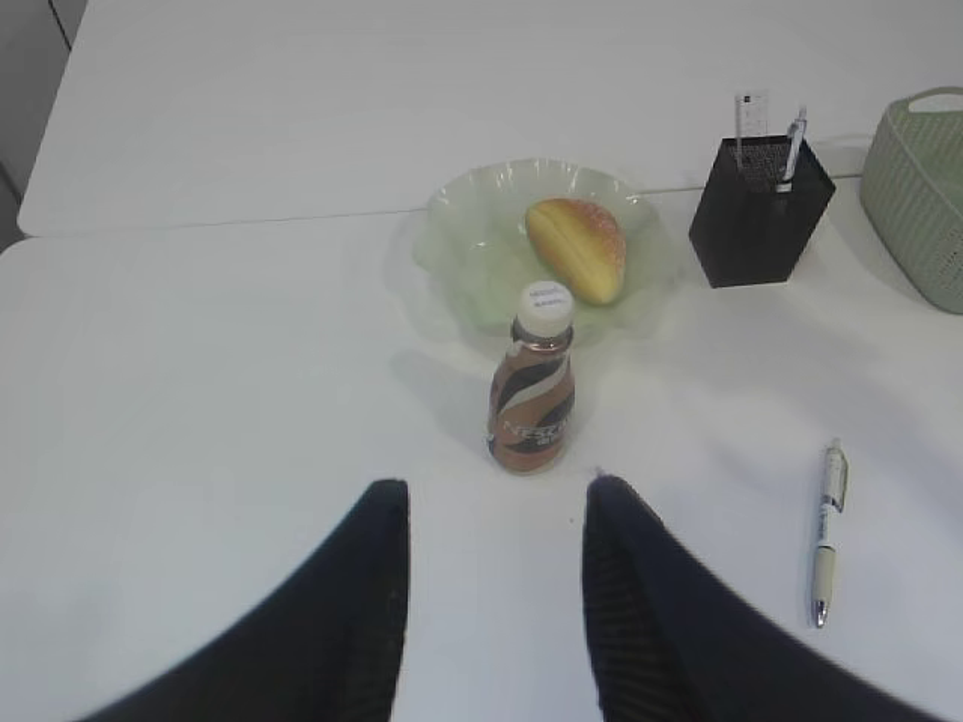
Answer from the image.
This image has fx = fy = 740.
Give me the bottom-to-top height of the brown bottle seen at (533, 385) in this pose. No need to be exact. approximately 0.16 m
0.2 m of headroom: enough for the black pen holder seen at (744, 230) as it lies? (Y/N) Y
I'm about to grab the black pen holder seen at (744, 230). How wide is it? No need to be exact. approximately 0.09 m
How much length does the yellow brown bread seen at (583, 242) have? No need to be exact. approximately 0.10 m
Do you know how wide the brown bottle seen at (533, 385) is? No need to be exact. approximately 0.05 m
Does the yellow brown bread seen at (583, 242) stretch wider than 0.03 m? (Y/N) Y
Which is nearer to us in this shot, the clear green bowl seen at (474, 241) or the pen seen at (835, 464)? the pen
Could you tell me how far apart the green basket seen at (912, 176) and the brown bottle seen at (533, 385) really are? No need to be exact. approximately 0.42 m
